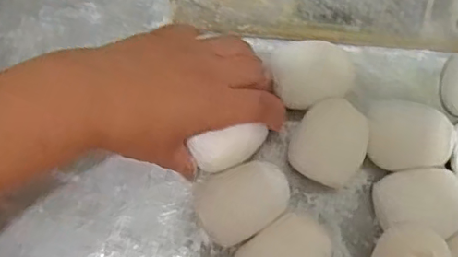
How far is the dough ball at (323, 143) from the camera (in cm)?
39.3
